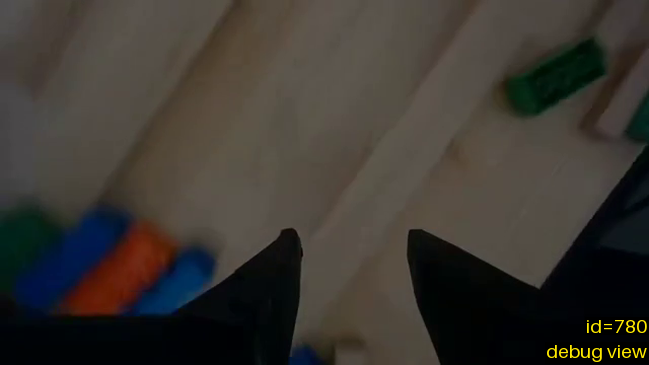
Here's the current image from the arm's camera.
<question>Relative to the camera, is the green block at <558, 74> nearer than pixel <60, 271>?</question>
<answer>no</answer>
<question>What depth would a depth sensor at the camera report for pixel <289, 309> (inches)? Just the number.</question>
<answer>3</answer>
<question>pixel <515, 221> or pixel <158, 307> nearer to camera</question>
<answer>pixel <158, 307></answer>
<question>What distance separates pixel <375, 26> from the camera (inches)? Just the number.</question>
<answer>9</answer>
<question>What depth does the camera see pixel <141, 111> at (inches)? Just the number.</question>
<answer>9</answer>
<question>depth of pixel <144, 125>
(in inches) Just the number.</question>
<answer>9</answer>
